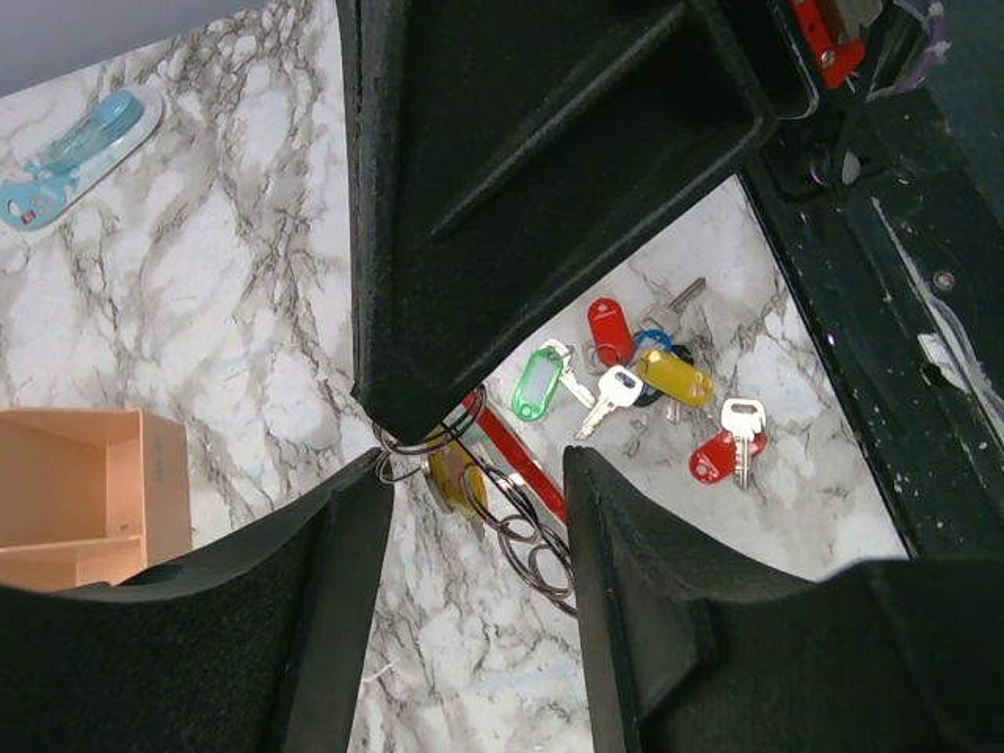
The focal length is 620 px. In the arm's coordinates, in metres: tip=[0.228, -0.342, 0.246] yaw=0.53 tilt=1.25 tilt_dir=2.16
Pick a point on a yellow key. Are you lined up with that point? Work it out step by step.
Yellow key: pixel (675, 377)
Where the gripper would land if it went straight down: (478, 461)
Gap right in the picture: about 0.069 m
Gap up in the picture: about 0.100 m
Picture right, in the arm's axes = (cos(yaw), sin(yaw)) = (cos(0.53), sin(0.53)) = (0.863, 0.506)
Picture up, in the arm's axes = (-sin(yaw), cos(yaw)) = (-0.506, 0.863)
Move = gap right * picture right + gap up * picture up = 0.069 * (0.863, 0.506) + 0.100 * (-0.506, 0.863) = (0.009, 0.121) m
New position = tip + move = (0.228, -0.342) + (0.009, 0.121) = (0.237, -0.221) m
Distance to move = sqrt(0.009^2 + 0.121^2) = 0.121 m
Lined up (within 0.02 m)? 0.121 >= 0.02, so no
